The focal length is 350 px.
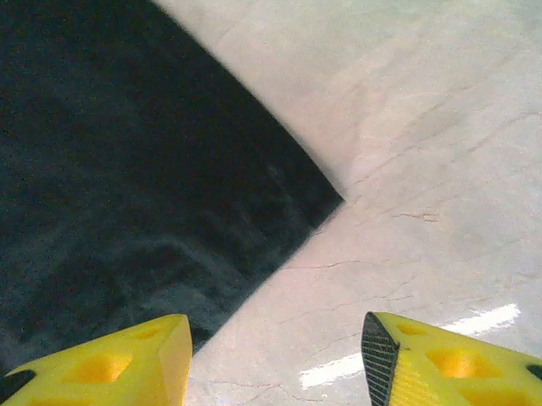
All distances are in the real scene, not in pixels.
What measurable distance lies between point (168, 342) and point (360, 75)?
158 mm

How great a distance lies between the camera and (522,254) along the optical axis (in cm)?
16.4

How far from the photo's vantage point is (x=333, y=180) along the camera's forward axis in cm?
19.5

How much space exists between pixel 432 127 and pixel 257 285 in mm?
139

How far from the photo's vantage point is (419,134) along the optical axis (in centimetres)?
17.3

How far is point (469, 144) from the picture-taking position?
0.541 feet

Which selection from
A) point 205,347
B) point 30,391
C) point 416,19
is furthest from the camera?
point 205,347

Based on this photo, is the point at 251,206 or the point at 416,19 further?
the point at 251,206

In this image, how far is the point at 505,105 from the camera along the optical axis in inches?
6.16

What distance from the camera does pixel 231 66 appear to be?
0.683ft

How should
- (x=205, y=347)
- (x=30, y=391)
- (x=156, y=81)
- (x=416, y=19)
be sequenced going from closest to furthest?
(x=30, y=391) < (x=416, y=19) < (x=156, y=81) < (x=205, y=347)

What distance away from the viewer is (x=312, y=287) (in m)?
0.21

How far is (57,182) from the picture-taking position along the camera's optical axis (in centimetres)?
25.7

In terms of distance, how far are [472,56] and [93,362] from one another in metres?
0.18

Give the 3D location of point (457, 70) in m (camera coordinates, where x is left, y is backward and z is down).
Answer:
(-0.087, -0.162, -0.062)

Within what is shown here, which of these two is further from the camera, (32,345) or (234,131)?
(32,345)

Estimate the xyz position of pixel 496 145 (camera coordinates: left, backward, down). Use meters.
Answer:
(-0.105, -0.161, -0.027)

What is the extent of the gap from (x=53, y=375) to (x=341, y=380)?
0.19 m

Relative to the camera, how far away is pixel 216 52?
0.691 feet

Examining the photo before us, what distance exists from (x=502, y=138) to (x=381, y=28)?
0.08 meters

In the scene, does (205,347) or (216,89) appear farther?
(205,347)

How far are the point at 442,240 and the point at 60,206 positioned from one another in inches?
10.20

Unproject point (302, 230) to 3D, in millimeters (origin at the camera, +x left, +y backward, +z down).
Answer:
(-18, -208, 17)
